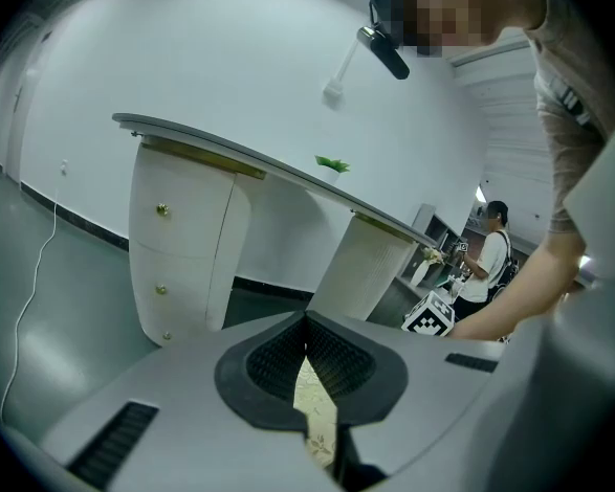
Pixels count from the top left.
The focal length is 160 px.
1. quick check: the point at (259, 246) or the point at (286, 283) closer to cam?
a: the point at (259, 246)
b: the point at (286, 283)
a
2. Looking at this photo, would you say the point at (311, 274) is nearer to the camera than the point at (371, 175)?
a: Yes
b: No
b
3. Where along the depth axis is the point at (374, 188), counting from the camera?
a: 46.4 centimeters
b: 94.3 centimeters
b
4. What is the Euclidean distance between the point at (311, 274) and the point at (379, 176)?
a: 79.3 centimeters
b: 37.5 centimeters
a
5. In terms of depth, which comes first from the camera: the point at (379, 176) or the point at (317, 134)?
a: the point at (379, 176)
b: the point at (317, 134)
b
